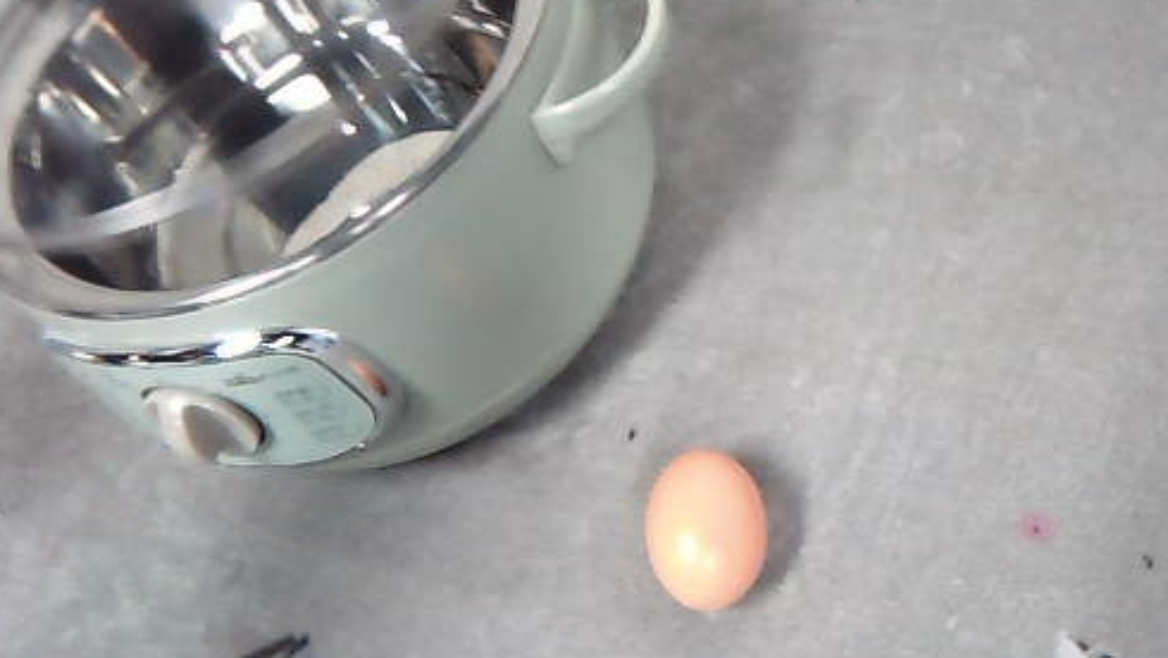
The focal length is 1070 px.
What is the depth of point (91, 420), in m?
0.503
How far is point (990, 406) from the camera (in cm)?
40.0
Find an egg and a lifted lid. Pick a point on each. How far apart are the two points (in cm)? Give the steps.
Egg: at (709, 528), depth ≈ 36.7 cm
Lifted lid: at (241, 56), depth ≈ 45.4 cm
Gap in the image plane ≈ 27.5 cm
Depth gap = 45.4 − 36.7 = 8.7 cm
Total distance = √(gap in the image plane² + depth gap²) = √(27.5² + 8.7²) = 28.8 cm
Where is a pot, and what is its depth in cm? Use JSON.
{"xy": [408, 294], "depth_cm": 35.1}
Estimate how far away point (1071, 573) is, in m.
0.366
